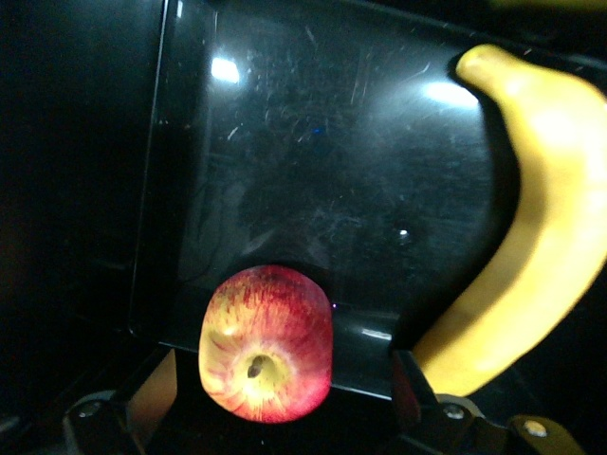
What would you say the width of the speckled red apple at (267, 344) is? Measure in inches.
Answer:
2.4 in.
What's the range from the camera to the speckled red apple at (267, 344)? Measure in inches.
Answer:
6.3 in.
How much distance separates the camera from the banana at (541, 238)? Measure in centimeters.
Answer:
17.2 cm.
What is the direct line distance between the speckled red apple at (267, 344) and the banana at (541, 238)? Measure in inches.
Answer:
5.3 in.
